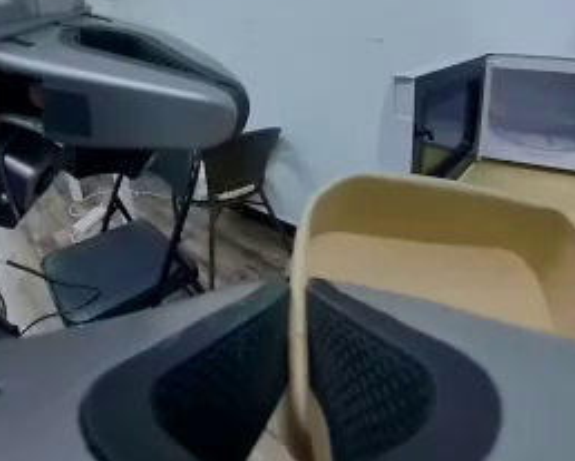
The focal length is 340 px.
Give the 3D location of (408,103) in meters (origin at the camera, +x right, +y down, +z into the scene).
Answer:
(0.162, -0.160, 0.404)

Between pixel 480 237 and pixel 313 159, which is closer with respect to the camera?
pixel 480 237

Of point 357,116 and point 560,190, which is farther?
point 357,116

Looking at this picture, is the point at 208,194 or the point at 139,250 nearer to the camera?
the point at 139,250

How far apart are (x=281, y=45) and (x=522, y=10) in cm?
95.9

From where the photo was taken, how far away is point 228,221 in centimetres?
199.9

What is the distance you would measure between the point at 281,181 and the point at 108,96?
5.329 ft

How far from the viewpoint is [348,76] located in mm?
1170

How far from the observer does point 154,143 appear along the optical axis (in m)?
0.120

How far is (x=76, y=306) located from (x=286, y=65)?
3.885 ft

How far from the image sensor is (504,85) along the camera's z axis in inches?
30.86

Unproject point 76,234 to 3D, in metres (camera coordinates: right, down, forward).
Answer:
(-1.241, 0.089, 1.882)

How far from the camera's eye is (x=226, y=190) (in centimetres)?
138.2

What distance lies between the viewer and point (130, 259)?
40.42 inches

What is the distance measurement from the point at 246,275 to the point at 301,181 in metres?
0.518

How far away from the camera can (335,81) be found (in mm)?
1220

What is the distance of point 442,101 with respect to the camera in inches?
19.38

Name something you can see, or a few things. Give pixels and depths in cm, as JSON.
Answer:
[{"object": "microwave", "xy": [562, 114], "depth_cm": 71.7}, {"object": "container", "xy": [471, 250], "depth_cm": 17.1}]
